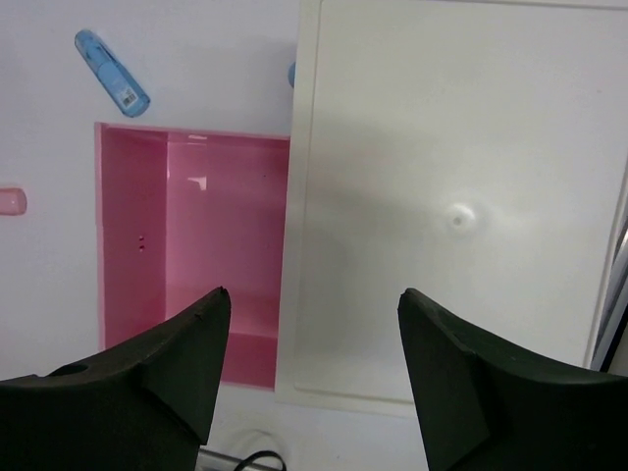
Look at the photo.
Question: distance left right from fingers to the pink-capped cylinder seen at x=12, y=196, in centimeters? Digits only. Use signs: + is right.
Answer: -29.6

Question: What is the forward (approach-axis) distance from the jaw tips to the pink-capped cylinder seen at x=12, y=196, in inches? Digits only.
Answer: 7.8

